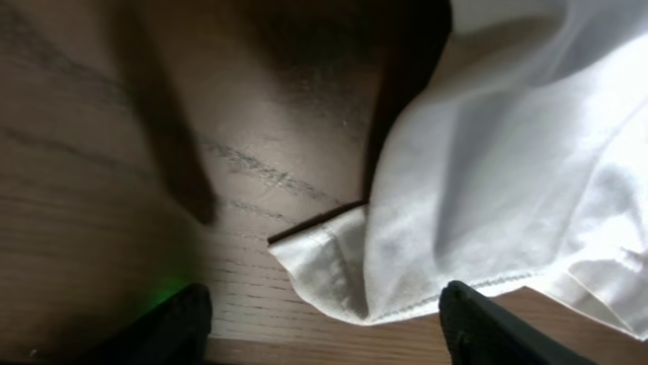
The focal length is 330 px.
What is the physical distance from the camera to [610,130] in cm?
10.1

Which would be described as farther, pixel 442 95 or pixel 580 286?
pixel 580 286

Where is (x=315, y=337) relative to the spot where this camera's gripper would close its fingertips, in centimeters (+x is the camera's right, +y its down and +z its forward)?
(-0.4, 3.9, 5.8)

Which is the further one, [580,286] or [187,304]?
[580,286]

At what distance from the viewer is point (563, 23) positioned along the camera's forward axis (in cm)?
7.7

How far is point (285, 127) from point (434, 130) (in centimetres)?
4.0

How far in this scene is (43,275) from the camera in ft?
0.360

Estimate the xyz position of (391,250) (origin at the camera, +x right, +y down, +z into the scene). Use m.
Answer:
(0.020, 0.021, 0.100)

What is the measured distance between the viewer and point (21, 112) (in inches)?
3.09

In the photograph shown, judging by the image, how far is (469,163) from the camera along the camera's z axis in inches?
3.76

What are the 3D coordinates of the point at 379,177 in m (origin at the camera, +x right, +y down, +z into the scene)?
(0.015, -0.001, 0.091)

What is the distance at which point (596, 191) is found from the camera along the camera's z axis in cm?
11.0

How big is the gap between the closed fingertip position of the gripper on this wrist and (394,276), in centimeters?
2.4

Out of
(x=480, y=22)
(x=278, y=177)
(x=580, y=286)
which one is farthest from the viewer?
(x=580, y=286)

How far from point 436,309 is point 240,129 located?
8.9 centimetres

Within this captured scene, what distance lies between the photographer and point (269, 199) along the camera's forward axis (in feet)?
0.339

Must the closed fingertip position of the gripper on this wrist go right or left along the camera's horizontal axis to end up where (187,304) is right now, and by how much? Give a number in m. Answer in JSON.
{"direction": "left", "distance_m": 0.034}

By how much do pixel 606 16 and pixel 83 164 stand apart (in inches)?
5.50

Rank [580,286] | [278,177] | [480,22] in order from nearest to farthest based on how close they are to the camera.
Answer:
1. [480,22]
2. [278,177]
3. [580,286]

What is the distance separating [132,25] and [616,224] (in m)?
0.159

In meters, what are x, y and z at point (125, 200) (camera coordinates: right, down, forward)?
(-0.060, 0.005, 0.097)

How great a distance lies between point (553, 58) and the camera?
8.2cm

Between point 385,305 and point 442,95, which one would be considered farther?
point 385,305

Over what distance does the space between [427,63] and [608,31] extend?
45 millimetres

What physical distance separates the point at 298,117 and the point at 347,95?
0.014 m

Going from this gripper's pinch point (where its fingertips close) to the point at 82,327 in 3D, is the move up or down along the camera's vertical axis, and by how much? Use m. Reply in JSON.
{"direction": "down", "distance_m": 0.023}

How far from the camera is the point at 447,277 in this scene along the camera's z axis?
10.8 centimetres
